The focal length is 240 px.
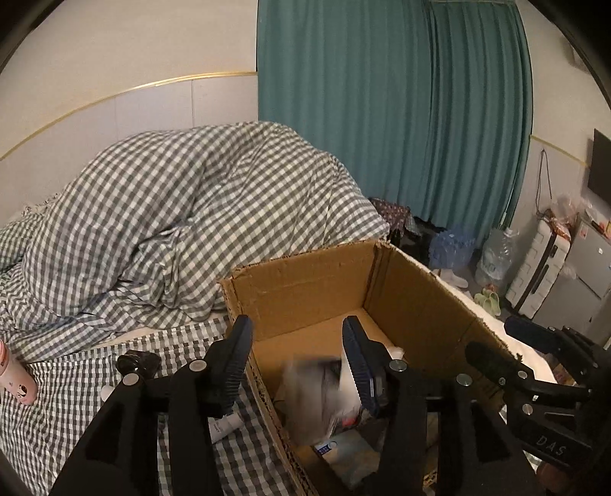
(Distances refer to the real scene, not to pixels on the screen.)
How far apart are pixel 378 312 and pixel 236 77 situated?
3.905 ft

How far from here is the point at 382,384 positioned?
76 millimetres

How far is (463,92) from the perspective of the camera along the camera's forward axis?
1201mm

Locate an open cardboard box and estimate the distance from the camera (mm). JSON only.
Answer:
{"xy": [306, 282], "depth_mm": 315}

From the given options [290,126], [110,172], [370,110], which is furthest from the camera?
[370,110]

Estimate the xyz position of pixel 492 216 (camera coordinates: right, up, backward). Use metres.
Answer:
(1.609, 0.366, -1.406)

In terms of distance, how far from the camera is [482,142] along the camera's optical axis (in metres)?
1.265

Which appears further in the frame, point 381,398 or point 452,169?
point 452,169

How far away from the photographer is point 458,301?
214mm

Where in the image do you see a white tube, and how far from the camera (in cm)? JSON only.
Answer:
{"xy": [225, 424], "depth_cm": 23.5}

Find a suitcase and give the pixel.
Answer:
[535,275]

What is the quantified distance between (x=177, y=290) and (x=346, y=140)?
57.86 inches

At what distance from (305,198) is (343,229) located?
0.096m

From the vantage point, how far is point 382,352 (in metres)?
0.093

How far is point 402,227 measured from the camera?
179.0cm

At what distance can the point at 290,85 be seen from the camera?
104.2cm

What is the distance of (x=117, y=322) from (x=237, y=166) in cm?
38.0

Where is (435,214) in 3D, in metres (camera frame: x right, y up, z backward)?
(1.335, 0.452, -1.957)

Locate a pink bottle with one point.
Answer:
[15, 378]

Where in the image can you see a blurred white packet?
(321, 397)

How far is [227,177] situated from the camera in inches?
15.50

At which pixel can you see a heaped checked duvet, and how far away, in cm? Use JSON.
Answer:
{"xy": [191, 214], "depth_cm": 35.6}
